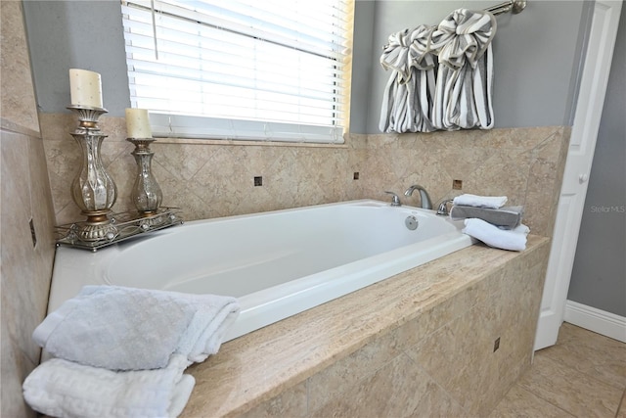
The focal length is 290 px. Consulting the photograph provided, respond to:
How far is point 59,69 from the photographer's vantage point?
1.17 meters

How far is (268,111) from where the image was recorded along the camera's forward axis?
5.75ft

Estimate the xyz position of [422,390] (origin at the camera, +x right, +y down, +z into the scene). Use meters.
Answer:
(0.31, 0.52, 0.82)

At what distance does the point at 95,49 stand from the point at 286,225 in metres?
1.19

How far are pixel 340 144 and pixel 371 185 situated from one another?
1.32 ft

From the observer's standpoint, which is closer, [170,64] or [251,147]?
[170,64]

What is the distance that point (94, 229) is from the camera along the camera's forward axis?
3.45 ft

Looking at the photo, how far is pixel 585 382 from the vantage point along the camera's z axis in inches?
54.9

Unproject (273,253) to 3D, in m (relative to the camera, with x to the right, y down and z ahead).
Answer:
(-0.23, 0.25, 1.64)

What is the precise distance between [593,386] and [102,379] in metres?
1.99

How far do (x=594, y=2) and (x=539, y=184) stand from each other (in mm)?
798

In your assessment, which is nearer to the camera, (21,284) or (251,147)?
(21,284)

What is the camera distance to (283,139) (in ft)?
5.93

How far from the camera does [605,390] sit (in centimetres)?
135

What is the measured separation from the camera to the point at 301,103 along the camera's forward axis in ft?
6.26

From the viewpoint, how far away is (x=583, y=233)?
71.3 inches

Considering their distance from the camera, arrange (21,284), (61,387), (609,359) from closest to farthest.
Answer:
(61,387), (21,284), (609,359)

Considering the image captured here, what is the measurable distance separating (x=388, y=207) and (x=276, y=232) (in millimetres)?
796

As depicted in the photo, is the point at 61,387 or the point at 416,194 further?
the point at 416,194

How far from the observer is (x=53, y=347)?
46cm

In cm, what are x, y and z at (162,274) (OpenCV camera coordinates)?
(-65, 28, 124)

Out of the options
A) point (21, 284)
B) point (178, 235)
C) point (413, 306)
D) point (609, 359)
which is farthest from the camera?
point (609, 359)

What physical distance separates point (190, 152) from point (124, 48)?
20.4 inches
